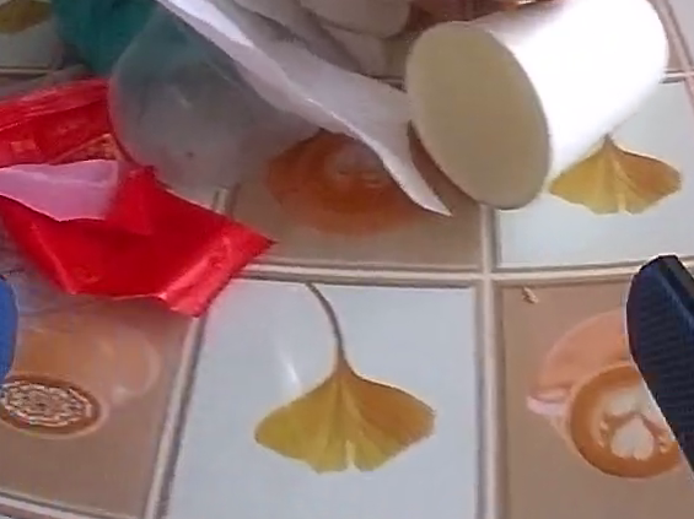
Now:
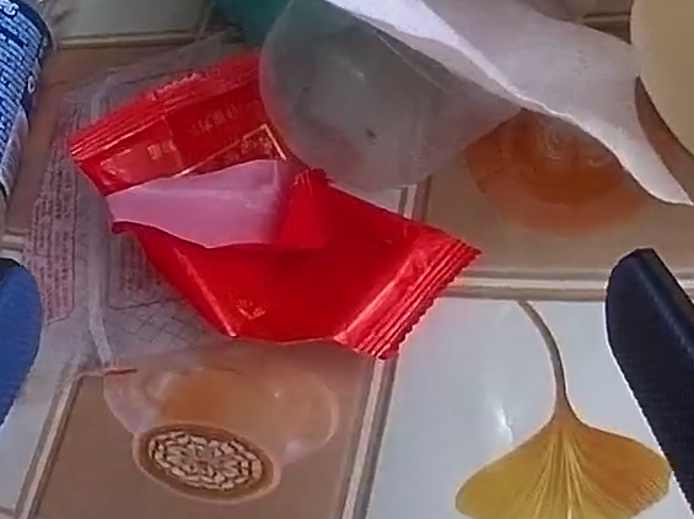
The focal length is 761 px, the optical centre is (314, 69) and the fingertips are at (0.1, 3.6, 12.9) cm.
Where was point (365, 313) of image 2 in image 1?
[182, 281]
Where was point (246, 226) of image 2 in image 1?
[90, 206]
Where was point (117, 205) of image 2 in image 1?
out of view
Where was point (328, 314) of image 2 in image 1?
[152, 282]
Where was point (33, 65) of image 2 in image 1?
out of view
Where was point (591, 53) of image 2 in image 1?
[374, 98]
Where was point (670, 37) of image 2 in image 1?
[433, 84]
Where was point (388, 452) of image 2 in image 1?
[198, 395]
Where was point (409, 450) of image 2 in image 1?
[215, 394]
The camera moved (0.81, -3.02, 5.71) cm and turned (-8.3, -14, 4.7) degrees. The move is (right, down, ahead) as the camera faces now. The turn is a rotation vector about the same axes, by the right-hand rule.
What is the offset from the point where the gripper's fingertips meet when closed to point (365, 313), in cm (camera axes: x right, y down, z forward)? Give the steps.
In image 1: (182, 281)
Lens distortion: small
Corrected for the turn = (182, 281) rotated by (8.3, 14, -4.7) degrees = (383, 166)
Parallax in y = 166 - 313 = -147 px
Pixels from centre = 166 - 69 = 97 px
Depth = (focal length * move down - pixels from centre * move ahead) / parallax = (761 * (-3.02) - 97 * 5.71) / (-147) = (-2298.22 - 553.87) / (-147) = -2852.09 / (-147) = 19.4 cm
Right of the camera: about 1.4 cm
Down from the camera: about 6.5 cm
Offset = (right, down, depth) - fingertips = (1.4, 6.5, 19.4) - (0.1, 3.6, 12.9) = (1.3, 2.9, 6.5) cm
Between the fingers? no
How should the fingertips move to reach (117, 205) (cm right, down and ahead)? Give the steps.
In image 1: out of view, so can't triangulate
Depth: about 20.7 cm
Right of the camera: about -5.5 cm
Down from the camera: about 3.8 cm
Offset = (right, down, depth) - fingertips = (-5.5, 3.8, 20.7) - (0.1, 3.6, 12.9) = (-5.6, 0.2, 7.8) cm
Between the fingers? no
